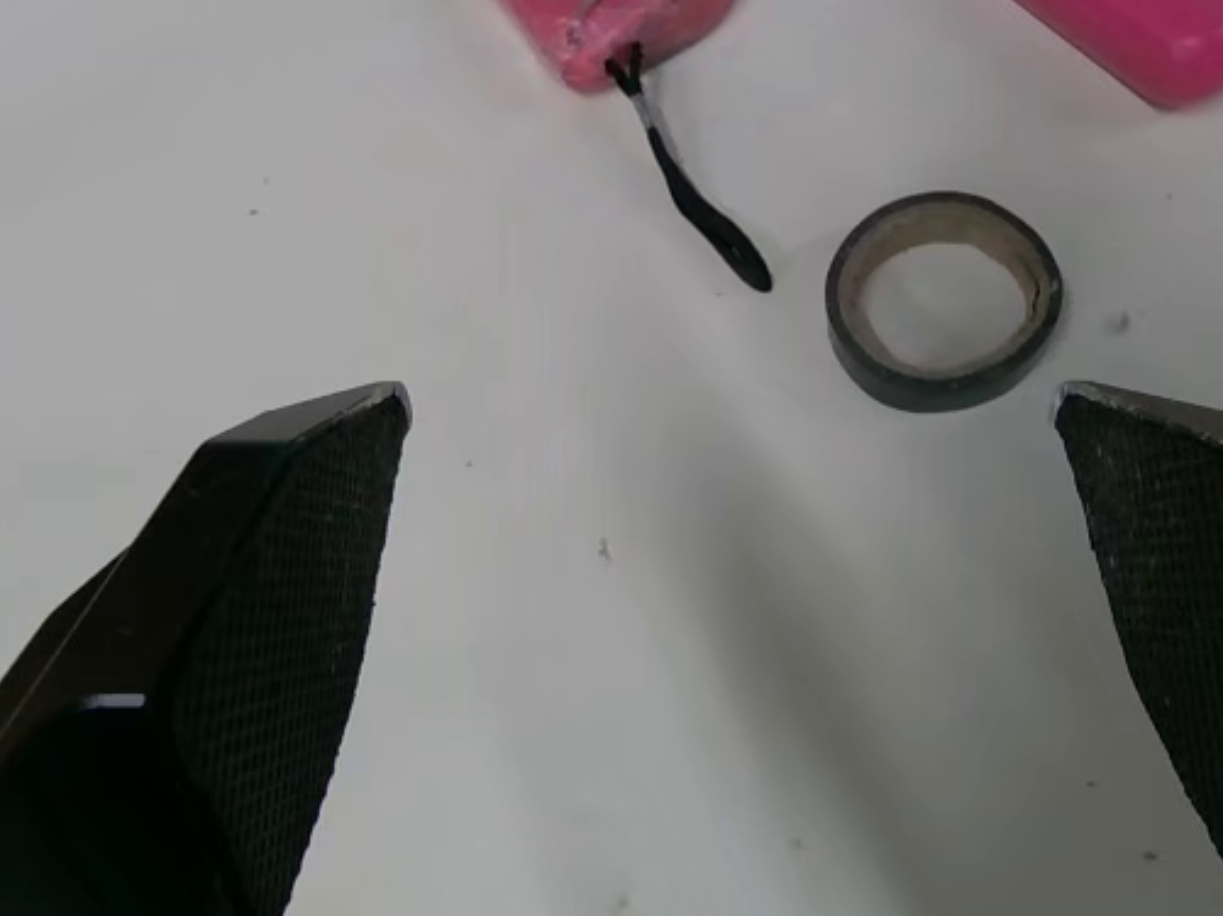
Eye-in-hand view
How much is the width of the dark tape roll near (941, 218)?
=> 4.1 cm.
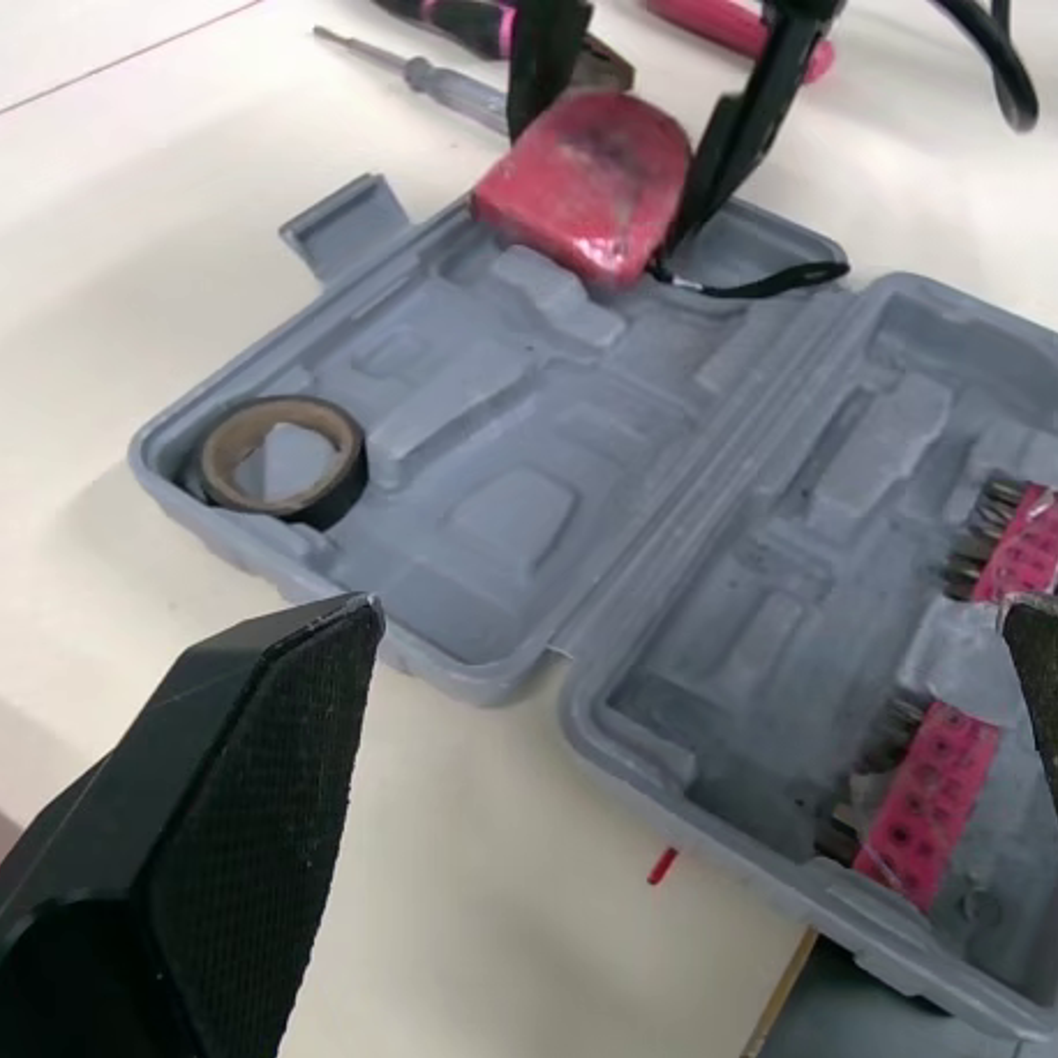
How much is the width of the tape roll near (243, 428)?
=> 4.5 cm.
